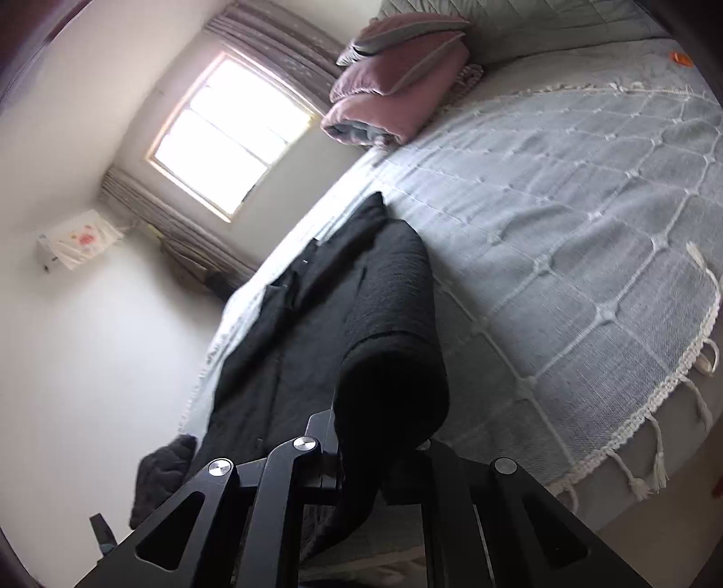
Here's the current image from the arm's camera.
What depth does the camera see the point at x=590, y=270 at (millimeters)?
The point at x=590, y=270 is at a depth of 144mm.

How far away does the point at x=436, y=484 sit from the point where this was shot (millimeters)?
The estimated depth of the point at x=436, y=484 from the camera is 64mm.

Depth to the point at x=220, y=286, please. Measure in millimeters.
The point at x=220, y=286 has a depth from the camera of 2535mm.

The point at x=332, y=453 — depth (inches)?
Relative to the camera, the point at x=332, y=453 sits at a depth of 3.3in.

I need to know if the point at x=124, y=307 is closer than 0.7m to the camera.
no

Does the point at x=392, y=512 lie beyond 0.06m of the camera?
yes

